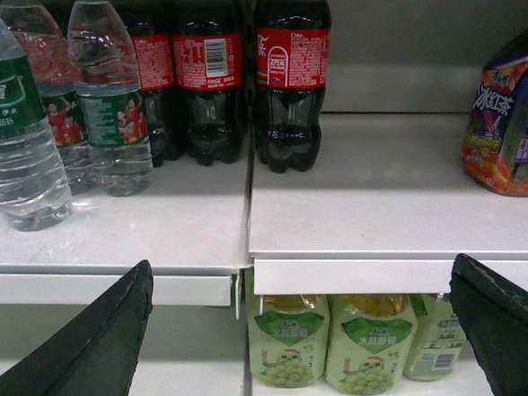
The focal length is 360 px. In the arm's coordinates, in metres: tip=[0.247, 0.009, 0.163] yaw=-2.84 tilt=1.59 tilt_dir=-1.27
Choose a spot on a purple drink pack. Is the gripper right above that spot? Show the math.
Purple drink pack: pixel (510, 122)
Where the gripper would land: below the picture
Gap right in the picture ~ 0.232 m
Gap up in the picture ~ 0.274 m
Picture right, in the arm's axes = (cos(yaw), sin(yaw)) = (cos(-2.84), sin(-2.84)) = (-0.955, -0.297)
Picture up, in the arm's axes = (-sin(yaw), cos(yaw)) = (0.297, -0.955)
Move = gap right * picture right + gap up * picture up = 0.232 * (-0.955, -0.297) + 0.274 * (0.297, -0.955) = (-0.140, -0.331) m
New position = tip + move = (0.247, 0.009) + (-0.140, -0.331) = (0.107, -0.322) m
Length of the move = sqrt((-0.140)**2 + (-0.331)**2) = 0.359 m
Lined up (within 0.02 m)? 0.359 >= 0.02, so no
